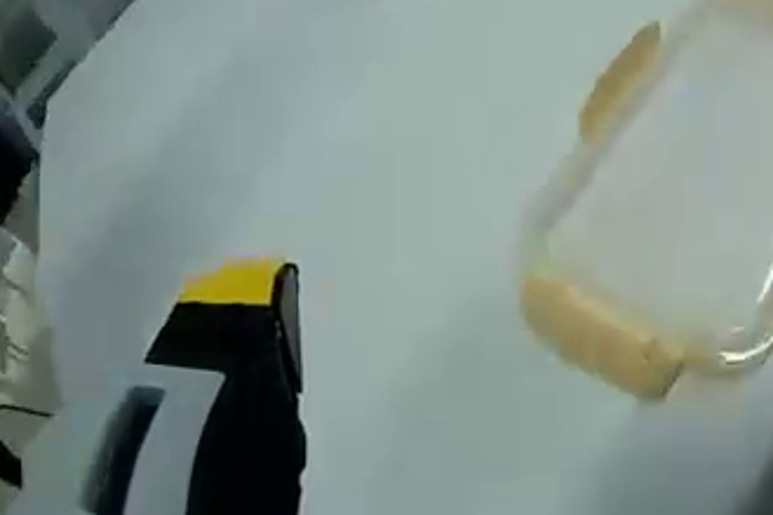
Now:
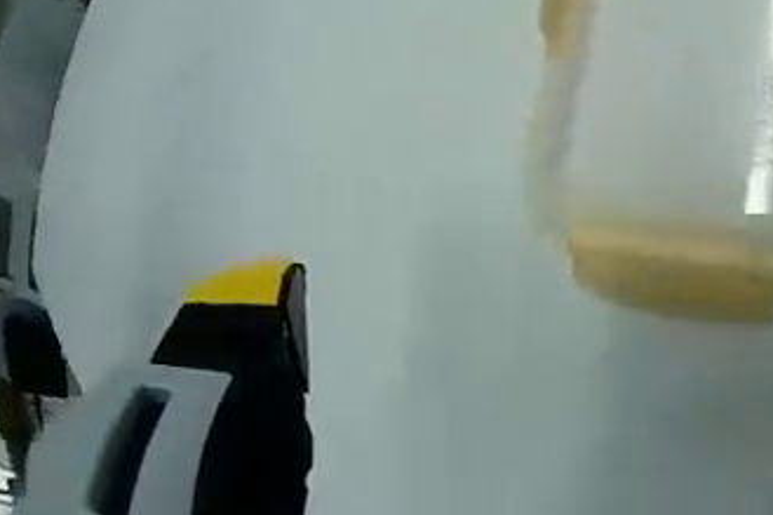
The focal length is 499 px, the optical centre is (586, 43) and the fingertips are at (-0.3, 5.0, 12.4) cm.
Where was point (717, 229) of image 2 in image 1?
[645, 315]
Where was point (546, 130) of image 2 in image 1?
[553, 196]
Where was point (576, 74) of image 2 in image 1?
[597, 159]
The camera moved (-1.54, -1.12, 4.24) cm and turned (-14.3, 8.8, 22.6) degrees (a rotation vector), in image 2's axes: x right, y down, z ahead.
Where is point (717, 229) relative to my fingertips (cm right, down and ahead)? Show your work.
Same point in image 1: (645, 315)
Lens distortion: too large to triangulate
Estimated depth ≈ 14.0 cm
Right of the camera ≈ 4.0 cm
Down from the camera ≈ 5.6 cm
Offset = (right, down, depth) − fingertips = (4.0, 5.6, 14.0) − (-0.3, 5.0, 12.4) = (4.3, 0.6, 1.6) cm
Between the fingers? no
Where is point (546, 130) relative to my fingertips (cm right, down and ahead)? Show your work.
Same point in image 1: (553, 196)
Lens distortion: small
With the camera's turn undone = (553, 196) rotated by (14.3, -8.8, -22.6) degrees = (516, 87)
Shift in y = 87 − 130 = -43 px
Pixels from centre = 87 − 43 = 44 px
Depth = (focal length × move down − pixels from centre × move ahead) / shift = (499 × (-1.12) − 44 × 4.24) / (-43) = (-558.88 − 186.56) / (-43) = -745.44 / (-43) = 17.3 cm
Right of the camera = (x − centre x) × depth / focal length = (546 − 586) × 17.3 / 499 = -1.4 cm
Down from the camera = (y − centre y) × depth / focal length = (130 − 43) × 17.3 / 499 = 3.0 cm
Offset = (right, down, depth) − fingertips = (-1.4, 3.0, 17.3) − (-0.3, 5.0, 12.4) = (-1.1, -2.0, 4.9) cm
Between the fingers? no
